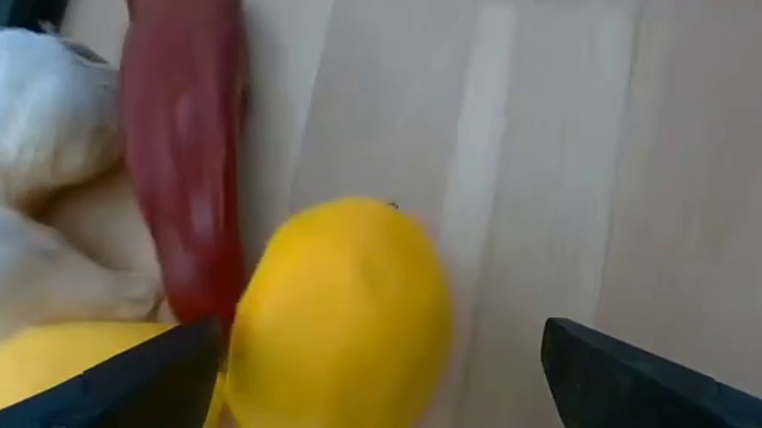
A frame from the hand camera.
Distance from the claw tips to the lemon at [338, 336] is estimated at 1.7 centimetres.
